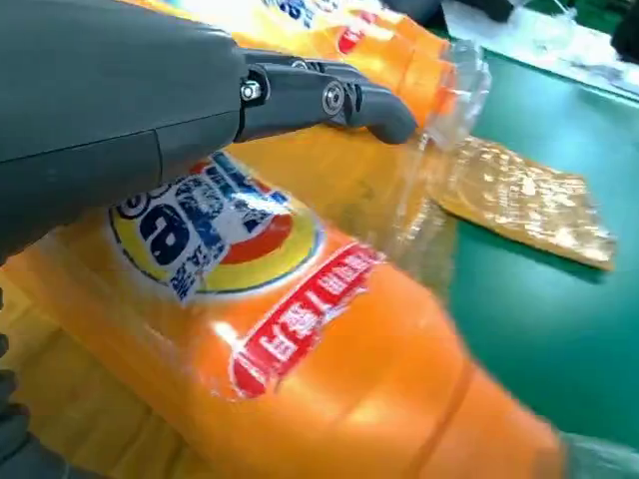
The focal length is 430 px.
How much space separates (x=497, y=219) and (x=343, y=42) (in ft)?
0.529

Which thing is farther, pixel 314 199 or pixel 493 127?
pixel 493 127

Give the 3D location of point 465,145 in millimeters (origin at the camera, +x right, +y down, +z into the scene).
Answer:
(108, -70, 325)

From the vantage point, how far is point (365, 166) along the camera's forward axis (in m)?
0.278

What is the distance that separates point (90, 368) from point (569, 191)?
0.325 m

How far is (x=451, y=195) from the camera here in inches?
11.01

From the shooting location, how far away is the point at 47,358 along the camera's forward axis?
0.482 feet

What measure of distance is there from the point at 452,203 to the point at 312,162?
0.303 feet

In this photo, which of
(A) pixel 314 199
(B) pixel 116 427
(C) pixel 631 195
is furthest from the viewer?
(C) pixel 631 195

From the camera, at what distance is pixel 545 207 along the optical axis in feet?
0.972

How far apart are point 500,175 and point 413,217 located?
0.321 feet

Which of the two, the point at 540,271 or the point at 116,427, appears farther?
the point at 540,271

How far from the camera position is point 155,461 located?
0.133 metres

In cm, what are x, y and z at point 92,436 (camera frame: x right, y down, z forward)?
(-7.4, 6.4, 13.3)

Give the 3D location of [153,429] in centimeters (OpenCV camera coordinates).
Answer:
(-5.6, 6.4, 14.0)

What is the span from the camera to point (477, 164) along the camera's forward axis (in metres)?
0.313

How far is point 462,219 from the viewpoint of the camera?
269 millimetres

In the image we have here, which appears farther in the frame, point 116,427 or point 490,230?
point 490,230

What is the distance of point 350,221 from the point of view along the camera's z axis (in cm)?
23.7

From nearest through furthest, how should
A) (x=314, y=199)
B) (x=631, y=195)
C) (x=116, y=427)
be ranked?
(x=116, y=427)
(x=314, y=199)
(x=631, y=195)

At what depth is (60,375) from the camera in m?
0.144

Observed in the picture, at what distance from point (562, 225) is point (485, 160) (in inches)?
2.75

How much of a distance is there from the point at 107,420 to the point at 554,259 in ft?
0.824
